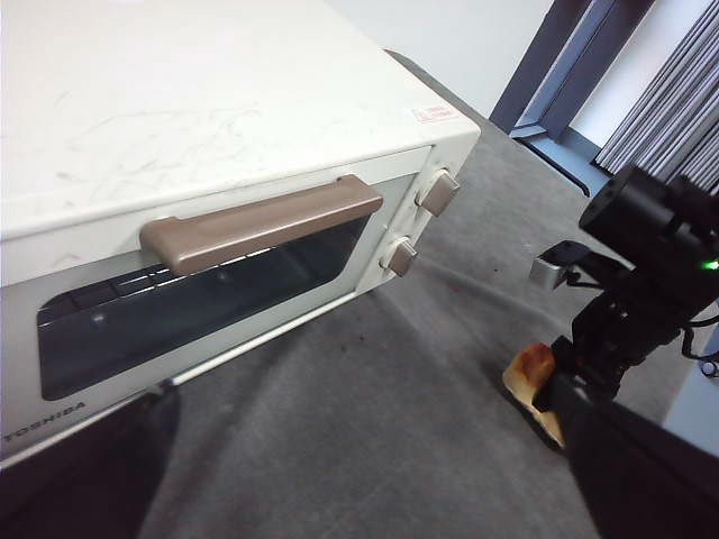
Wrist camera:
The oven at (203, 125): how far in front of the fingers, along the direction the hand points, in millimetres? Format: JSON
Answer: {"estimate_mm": 164}
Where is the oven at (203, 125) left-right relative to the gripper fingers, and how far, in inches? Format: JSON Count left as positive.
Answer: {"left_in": 3.3}
